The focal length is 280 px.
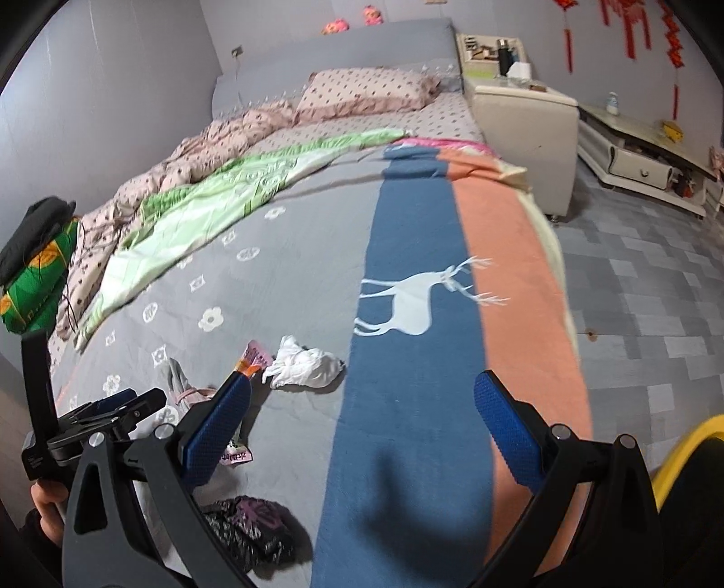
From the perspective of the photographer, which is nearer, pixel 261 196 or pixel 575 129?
pixel 261 196

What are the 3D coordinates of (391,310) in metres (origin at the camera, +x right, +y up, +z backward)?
(0.029, -0.017, -0.291)

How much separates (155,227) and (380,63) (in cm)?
161.2

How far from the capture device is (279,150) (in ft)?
3.362

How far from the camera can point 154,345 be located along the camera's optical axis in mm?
355

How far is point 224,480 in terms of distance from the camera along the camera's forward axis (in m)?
0.198

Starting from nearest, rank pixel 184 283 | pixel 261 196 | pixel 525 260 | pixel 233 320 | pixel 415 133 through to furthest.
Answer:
pixel 525 260 < pixel 233 320 < pixel 184 283 < pixel 261 196 < pixel 415 133

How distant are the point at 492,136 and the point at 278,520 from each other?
1219mm

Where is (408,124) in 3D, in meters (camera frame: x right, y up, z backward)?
(0.180, 0.672, -0.948)

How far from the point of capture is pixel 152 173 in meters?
1.043

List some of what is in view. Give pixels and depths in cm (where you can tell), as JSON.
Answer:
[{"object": "tiled floor", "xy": [656, 294]}, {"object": "snack wrapper", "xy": [254, 358], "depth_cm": 27.8}, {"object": "white tissue wad", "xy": [303, 367], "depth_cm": 23.7}, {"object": "beige nightstand", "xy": [521, 136], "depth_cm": 83.6}, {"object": "yellow-rimmed bin", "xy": [679, 457]}, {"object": "black plastic bag", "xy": [249, 529]}]

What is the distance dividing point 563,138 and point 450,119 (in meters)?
0.480

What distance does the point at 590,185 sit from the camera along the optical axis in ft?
4.047

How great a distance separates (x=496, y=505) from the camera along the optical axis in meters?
0.142

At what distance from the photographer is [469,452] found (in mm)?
178

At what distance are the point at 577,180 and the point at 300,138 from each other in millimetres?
1676

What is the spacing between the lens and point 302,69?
1.463 meters

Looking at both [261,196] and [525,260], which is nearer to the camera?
[525,260]
